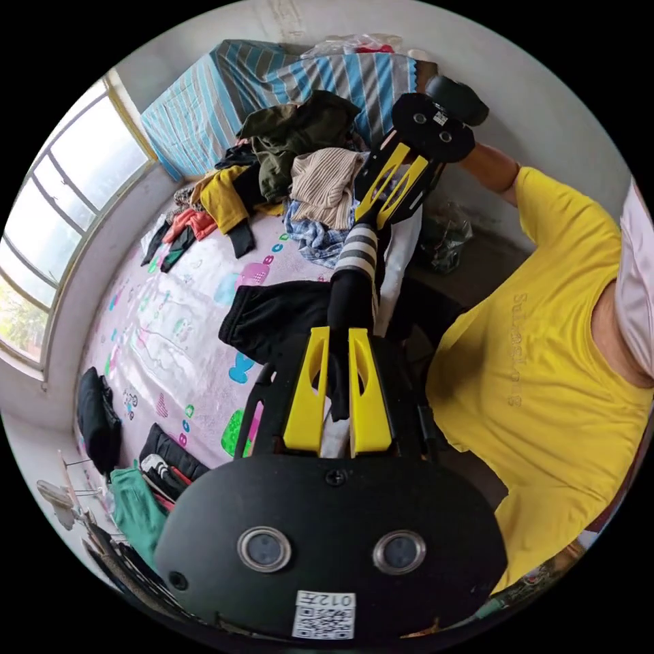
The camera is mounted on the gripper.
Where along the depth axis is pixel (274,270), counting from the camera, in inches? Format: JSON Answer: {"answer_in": 22.0}
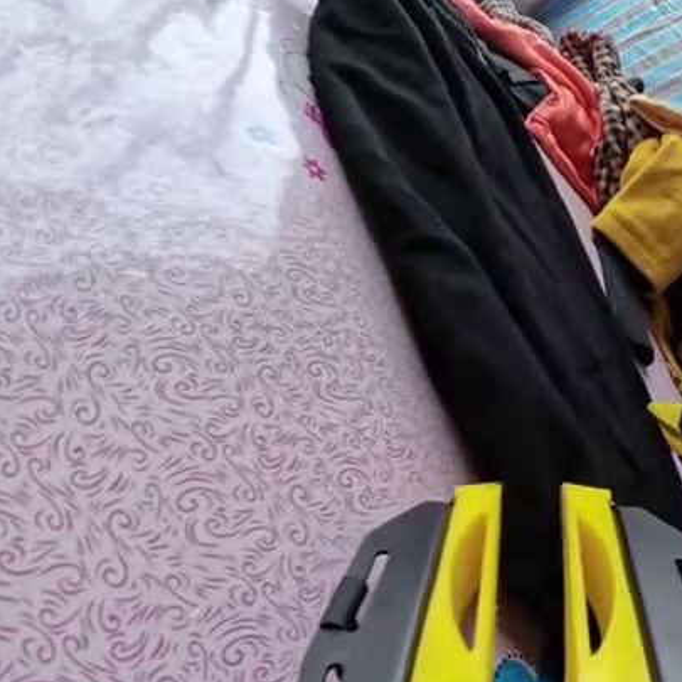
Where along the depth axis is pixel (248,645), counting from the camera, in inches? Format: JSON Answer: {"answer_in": 3.6}
